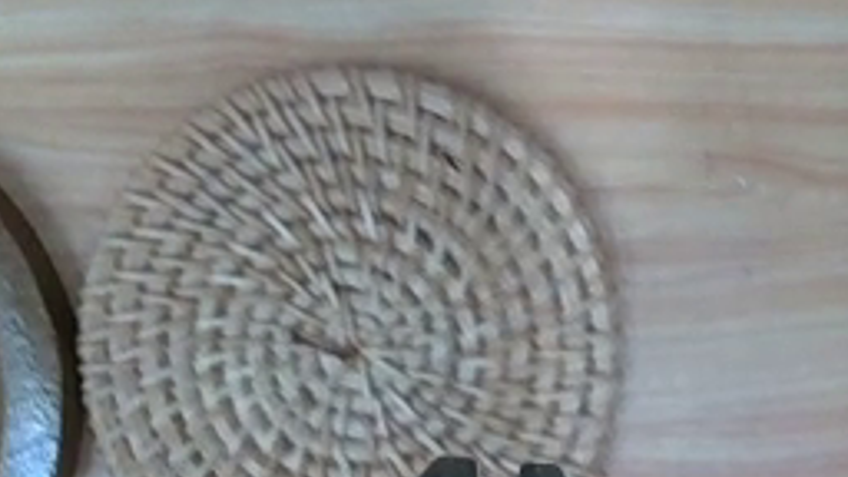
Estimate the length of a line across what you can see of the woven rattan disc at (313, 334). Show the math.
Real size ≈ 9.7 cm
Opposite edges: (84, 358), (611, 303)
Apparent size = √((611 − 84)² + (358 − 303)²) = 530 px
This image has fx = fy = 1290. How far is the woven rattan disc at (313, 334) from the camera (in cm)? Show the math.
Distance = focal length × real size / apparent size = 1290 × 9.7 / 530 = 23.6 cm
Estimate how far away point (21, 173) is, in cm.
23.3
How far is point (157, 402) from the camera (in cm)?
23.5
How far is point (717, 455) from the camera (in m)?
0.240
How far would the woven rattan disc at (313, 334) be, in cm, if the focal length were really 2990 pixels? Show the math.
Distance = focal length × real size / apparent size = 2990 × 9.7 / 530 = 54.7 cm
